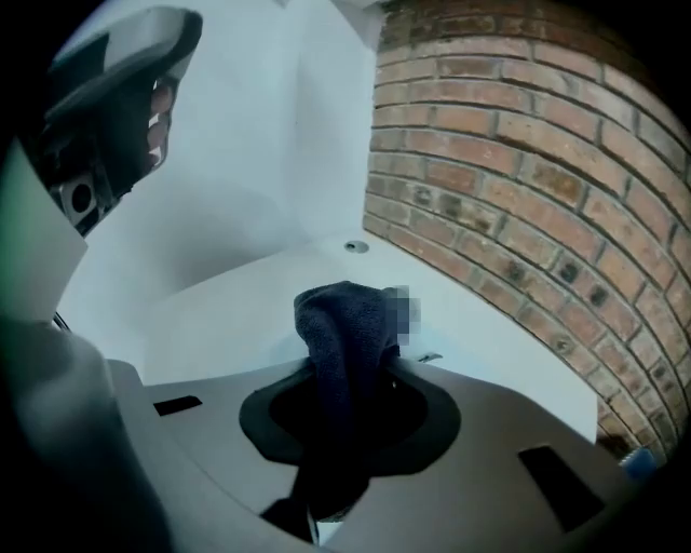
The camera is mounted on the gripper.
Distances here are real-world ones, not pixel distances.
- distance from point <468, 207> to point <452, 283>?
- 0.166 meters
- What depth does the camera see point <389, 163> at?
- 0.355 meters
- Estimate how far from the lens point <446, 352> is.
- 0.210 meters
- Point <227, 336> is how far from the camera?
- 0.208 meters
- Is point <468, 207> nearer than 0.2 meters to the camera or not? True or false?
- false
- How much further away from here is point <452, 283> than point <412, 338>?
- 0.105 meters
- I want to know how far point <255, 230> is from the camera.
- 0.342 meters
